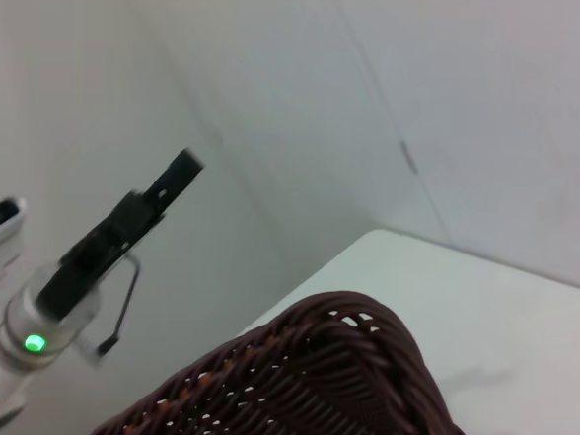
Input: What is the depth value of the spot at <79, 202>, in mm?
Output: 1215mm
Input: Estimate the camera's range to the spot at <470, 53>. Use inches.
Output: 19.9in
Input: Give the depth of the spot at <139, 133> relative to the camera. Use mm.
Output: 1239mm
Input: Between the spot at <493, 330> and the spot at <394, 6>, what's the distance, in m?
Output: 0.329m
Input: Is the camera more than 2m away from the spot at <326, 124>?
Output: No
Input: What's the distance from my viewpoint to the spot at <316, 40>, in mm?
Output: 698mm
